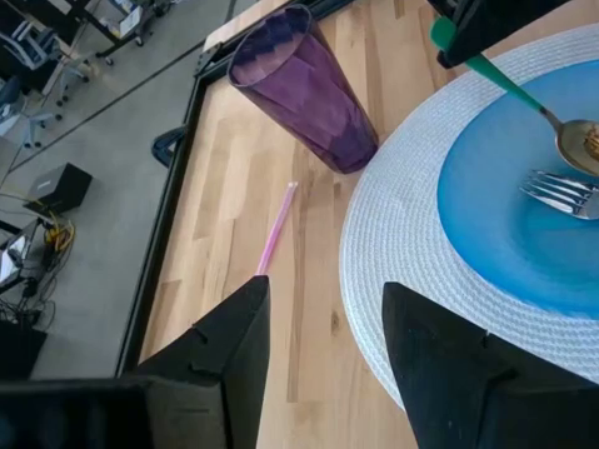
Query: To get farther from the fork near 569,195, which way should the gripper slide sideways in the camera's view, left or right?
Result: Left.
Query: Suppose you trimmed away the right half of the picture. Would most of the green-handled spoon near 594,149 remain?
Result: No.
